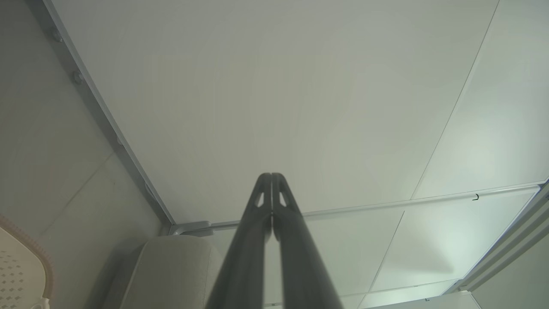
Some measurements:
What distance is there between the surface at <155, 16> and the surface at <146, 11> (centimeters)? It comes to 2.1 centimeters.
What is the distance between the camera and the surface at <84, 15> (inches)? About 17.4 inches from the camera.
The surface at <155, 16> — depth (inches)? 18.0 inches or so.
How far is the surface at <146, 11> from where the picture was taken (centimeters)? It's roughly 45.3 centimeters from the lens.
